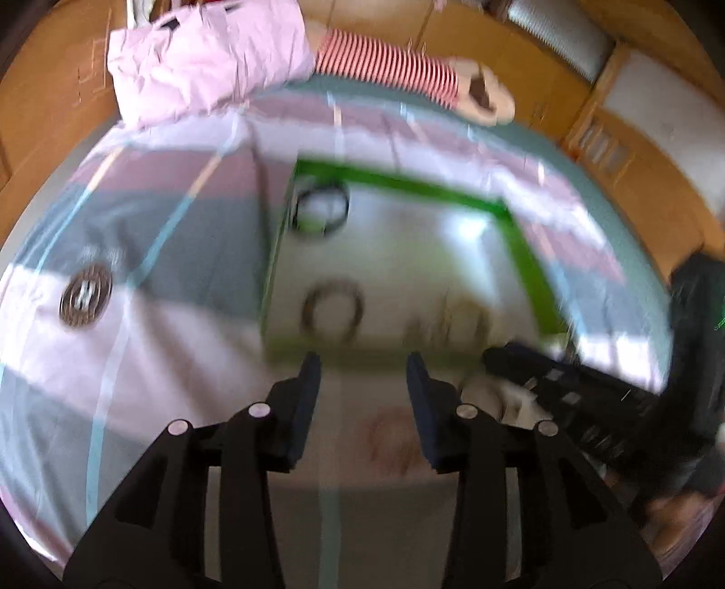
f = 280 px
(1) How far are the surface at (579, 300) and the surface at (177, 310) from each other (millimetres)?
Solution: 570 millimetres.
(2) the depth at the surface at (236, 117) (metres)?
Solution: 0.402 metres.
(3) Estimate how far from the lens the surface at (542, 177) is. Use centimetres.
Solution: 64.2 centimetres.
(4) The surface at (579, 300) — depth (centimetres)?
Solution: 37.8 centimetres.
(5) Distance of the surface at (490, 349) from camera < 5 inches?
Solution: No.
